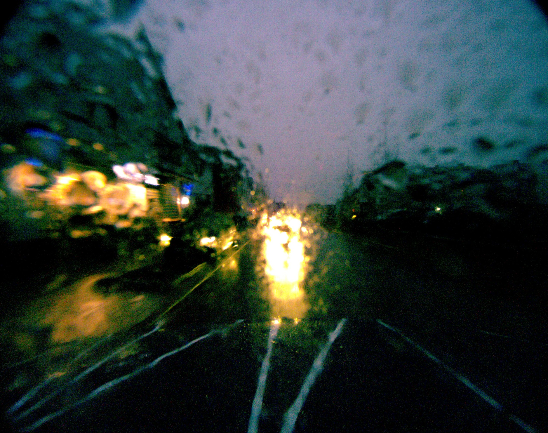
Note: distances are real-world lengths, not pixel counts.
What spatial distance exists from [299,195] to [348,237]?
30.2 metres

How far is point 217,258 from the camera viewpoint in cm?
695

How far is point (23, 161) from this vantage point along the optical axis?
520 centimetres

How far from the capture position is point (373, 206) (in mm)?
49156

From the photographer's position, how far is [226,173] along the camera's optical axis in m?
23.9

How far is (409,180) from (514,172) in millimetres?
15975

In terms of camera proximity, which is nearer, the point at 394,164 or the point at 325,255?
the point at 325,255

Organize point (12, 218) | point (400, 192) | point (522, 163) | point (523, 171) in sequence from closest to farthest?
point (12, 218) → point (523, 171) → point (522, 163) → point (400, 192)

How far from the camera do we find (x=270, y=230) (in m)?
15.3

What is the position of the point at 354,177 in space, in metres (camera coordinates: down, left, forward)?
(-3.34, -6.98, 17.11)

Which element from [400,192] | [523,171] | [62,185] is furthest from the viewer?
[400,192]

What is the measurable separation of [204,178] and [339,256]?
44.9ft

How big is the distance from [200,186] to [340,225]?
1218 centimetres

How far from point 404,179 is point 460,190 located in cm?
1769

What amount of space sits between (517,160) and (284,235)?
36.0 m

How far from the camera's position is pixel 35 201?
18.2 ft

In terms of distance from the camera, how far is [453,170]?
27013 mm

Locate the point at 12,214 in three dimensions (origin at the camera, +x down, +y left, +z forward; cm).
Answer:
(-4, 652, 508)

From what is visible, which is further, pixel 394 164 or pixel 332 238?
pixel 332 238

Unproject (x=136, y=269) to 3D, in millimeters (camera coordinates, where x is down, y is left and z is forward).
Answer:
(1667, 4353, 6369)

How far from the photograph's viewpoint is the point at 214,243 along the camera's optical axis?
671 centimetres

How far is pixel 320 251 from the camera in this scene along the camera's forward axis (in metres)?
8.51

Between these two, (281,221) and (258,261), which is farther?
(281,221)
